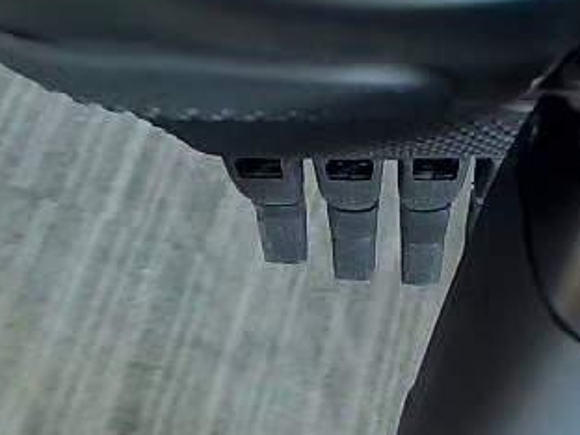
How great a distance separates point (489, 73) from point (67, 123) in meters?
0.602

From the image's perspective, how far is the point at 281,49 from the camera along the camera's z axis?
0.203 feet

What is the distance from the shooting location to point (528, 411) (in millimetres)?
63

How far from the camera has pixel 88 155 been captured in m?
0.609

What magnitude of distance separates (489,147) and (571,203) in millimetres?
41

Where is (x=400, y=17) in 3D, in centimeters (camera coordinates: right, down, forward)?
(1.1, -1.9, 5.5)

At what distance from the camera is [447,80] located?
0.201 ft

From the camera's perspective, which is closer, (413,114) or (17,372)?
(413,114)

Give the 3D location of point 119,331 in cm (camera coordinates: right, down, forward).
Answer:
(-16.0, 11.2, 57.6)

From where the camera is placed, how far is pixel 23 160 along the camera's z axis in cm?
59.3

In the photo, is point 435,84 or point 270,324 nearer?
point 435,84

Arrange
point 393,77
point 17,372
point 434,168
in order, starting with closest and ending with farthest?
point 393,77, point 434,168, point 17,372

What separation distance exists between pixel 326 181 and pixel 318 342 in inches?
19.42

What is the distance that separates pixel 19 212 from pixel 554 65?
23.28 inches

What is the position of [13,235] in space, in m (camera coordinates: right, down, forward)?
(-0.248, 0.019, 0.577)

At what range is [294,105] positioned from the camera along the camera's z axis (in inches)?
2.74

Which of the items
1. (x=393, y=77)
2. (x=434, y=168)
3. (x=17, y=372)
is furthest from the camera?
(x=17, y=372)

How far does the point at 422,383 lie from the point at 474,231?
2.5 cm

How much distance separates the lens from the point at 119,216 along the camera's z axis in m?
0.602

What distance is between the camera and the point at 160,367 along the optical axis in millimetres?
577

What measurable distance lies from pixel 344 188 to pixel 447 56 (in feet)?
0.312

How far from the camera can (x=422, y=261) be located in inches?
7.29
